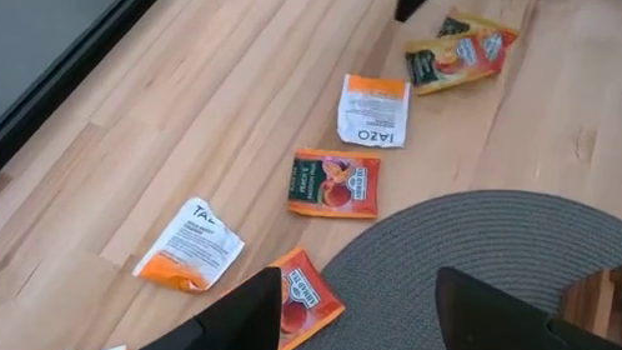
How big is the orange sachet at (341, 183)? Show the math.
Physical size ≈ 7.3 cm
Edges: (292, 181), (376, 186)
Size in the image = √((376 - 292)² + (186 - 181)²) = 84 px
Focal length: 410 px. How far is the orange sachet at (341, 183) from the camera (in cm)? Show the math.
Depth = focal length · physical size / size in the image = 410 · 7.3 / 84 = 35.6 cm
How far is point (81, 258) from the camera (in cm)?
32.5
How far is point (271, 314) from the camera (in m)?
0.09
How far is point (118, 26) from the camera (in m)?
0.42
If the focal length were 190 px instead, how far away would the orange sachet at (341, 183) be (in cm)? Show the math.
Depth = focal length · physical size / size in the image = 190 · 7.3 / 84 = 16.5 cm
